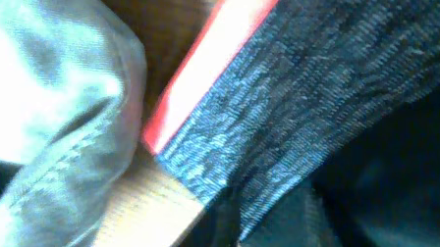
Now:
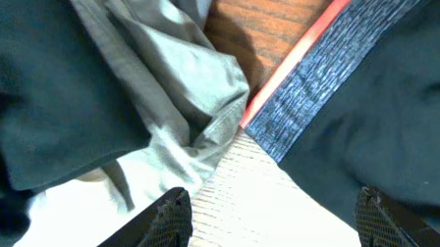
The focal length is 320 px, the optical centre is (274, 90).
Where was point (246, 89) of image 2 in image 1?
[109, 93]
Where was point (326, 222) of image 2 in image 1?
out of view
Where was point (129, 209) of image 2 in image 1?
out of view
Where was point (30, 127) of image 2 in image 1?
out of view
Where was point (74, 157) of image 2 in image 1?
out of view
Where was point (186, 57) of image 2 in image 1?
out of view
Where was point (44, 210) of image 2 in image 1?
out of view
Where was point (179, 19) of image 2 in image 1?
out of view
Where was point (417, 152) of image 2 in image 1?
out of view
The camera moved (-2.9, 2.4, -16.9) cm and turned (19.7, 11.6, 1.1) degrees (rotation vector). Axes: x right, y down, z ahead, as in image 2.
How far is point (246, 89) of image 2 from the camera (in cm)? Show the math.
In image 1: (109, 93)
Lens distortion: small
Without the rotation = (109, 93) rotated by (-19.7, -11.6, -1.1) degrees = (0, 222)
Parallax in x = 0 - 246 = -246 px
Pixels from centre = 0 - 274 = -274 px
Depth = (focal length · move right - pixels from centre · move ahead) / parallax = (320 · (-2.9) - (-274) · (-16.9)) / (-246) = (-928 - 4630.6) / (-246) = -5558.6 / (-246) = 22.6 cm
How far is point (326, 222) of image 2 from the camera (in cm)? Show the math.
In image 1: out of view, so can't triangulate
Depth by eye ≈ 25.2 cm
